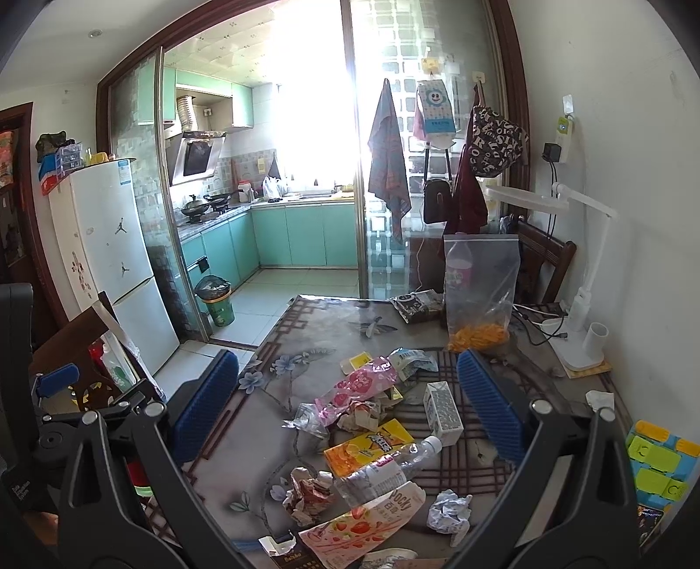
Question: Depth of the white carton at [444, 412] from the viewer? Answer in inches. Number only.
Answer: 14.7

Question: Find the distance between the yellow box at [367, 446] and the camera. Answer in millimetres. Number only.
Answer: 347

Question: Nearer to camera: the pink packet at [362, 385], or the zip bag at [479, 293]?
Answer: pink packet

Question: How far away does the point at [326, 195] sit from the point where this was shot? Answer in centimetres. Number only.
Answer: 283.9

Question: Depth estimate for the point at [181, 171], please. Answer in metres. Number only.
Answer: 2.132

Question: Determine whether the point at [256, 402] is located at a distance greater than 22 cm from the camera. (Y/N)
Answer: Y

